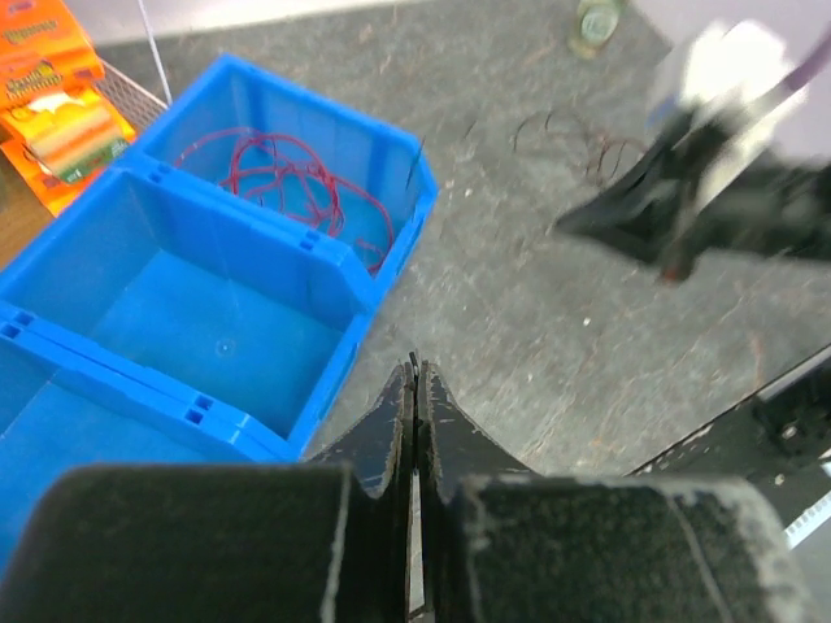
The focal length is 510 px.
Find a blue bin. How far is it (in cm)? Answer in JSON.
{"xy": [153, 279], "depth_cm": 47.9}
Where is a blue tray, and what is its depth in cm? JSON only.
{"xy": [70, 412], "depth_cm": 40.9}
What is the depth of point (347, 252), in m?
0.406
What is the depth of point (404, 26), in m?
0.724
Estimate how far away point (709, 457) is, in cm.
50.4
